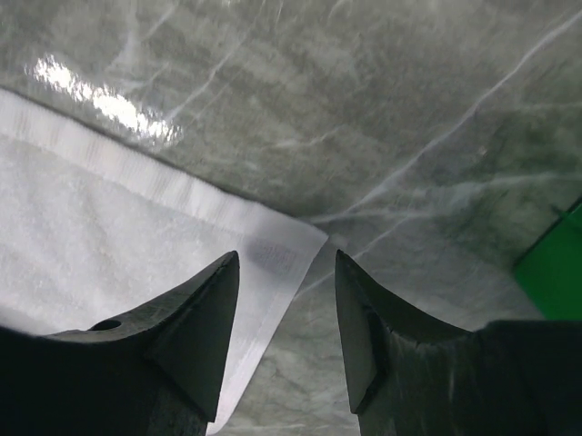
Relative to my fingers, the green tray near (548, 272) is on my right.
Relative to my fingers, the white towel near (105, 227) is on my left.
